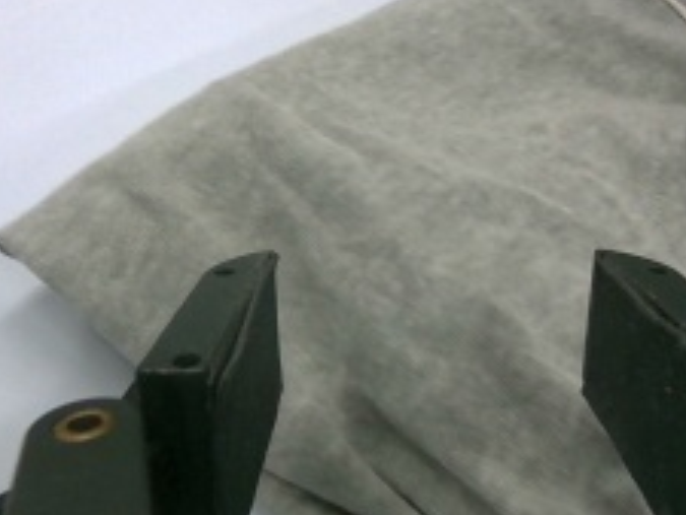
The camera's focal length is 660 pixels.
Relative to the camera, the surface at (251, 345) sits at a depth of 8.3 cm.
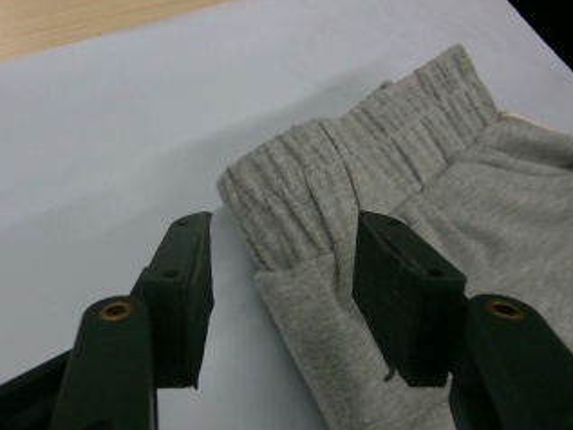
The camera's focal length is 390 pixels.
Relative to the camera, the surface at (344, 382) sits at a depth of 16.4 cm.
